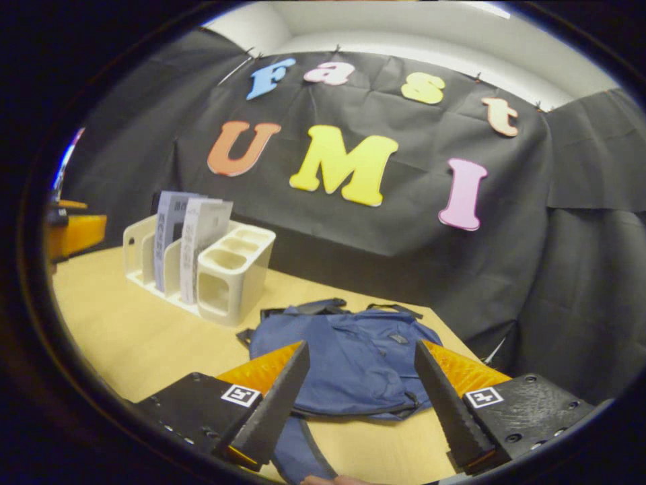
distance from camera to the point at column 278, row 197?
about 80.9 centimetres
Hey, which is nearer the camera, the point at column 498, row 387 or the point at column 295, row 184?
the point at column 498, row 387
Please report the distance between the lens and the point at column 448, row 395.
about 5.7 centimetres
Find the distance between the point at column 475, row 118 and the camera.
about 62.8 centimetres
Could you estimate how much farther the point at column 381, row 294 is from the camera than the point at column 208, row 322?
about 39.2 centimetres
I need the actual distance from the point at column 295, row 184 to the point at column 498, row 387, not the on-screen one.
about 83.9 centimetres
